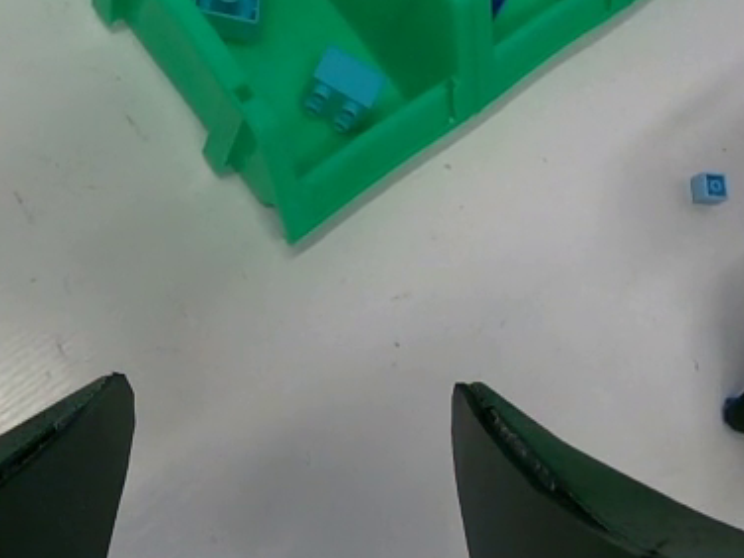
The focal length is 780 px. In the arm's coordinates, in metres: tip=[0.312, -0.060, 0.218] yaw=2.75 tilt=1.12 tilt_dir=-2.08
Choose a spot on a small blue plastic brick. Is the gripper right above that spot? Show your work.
Small blue plastic brick: pixel (347, 90)
Where the gripper would land: (195, 443)
Offset right in the image ≈ 0.060 m
Offset up in the image ≈ 0.164 m
Image right, in the arm's axes = (cos(yaw), sin(yaw)) = (cos(2.75), sin(2.75)) = (-0.924, 0.382)
Image up, in the arm's axes = (-sin(yaw), cos(yaw)) = (-0.382, -0.924)
Move = offset right × image right + offset up × image up = 0.060 × (-0.924, 0.382) + 0.164 × (-0.382, -0.924) = (-0.118, -0.129) m
Target = tip + move = (0.312, -0.060) + (-0.118, -0.129) = (0.194, -0.189) m
Distance to move = √((-0.118)² + (-0.129)²) = 0.175 m
Lined up (within 0.02 m)? 0.175 ≥ 0.02, so no
